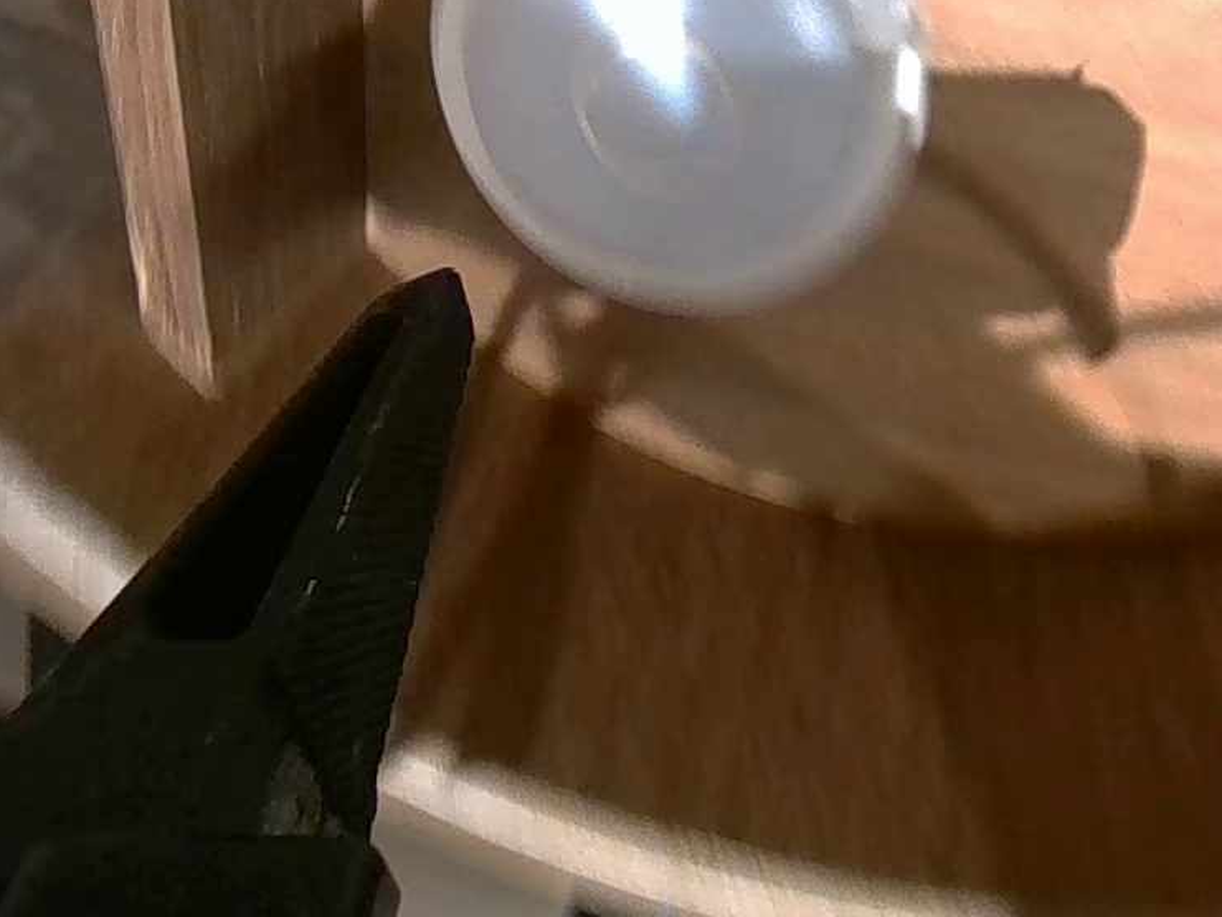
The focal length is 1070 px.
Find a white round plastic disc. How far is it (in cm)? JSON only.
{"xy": [682, 85], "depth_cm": 19.9}
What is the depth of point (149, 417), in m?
0.192
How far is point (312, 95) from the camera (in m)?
0.212
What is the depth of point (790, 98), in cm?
19.7
